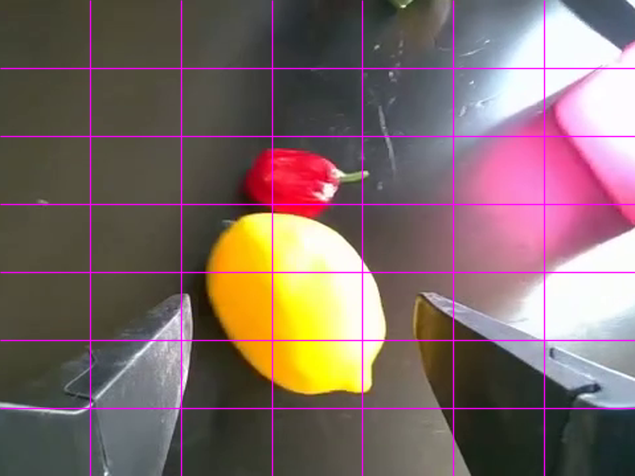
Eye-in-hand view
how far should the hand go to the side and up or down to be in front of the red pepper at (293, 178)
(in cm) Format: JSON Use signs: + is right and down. {"right_cm": -0.1, "down_cm": -1.7}
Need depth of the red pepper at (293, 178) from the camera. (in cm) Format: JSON {"value_cm": 17.7}
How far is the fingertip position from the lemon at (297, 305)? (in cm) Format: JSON {"value_cm": 2.5}
